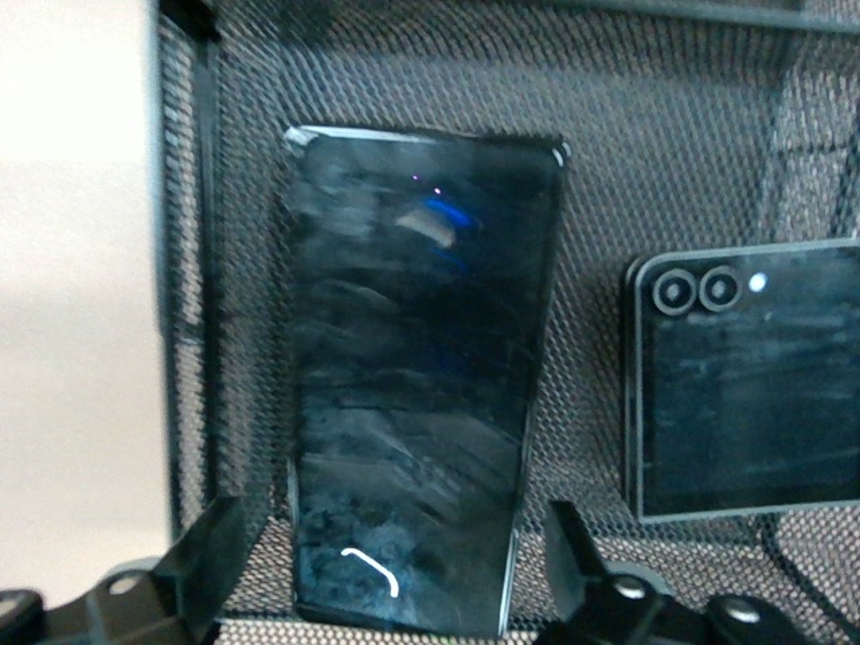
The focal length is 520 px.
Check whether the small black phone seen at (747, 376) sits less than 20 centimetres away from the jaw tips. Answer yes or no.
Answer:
yes
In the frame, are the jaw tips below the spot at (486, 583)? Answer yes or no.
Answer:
no
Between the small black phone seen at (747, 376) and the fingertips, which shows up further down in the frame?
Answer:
the fingertips
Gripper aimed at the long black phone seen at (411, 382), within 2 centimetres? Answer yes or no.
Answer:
no
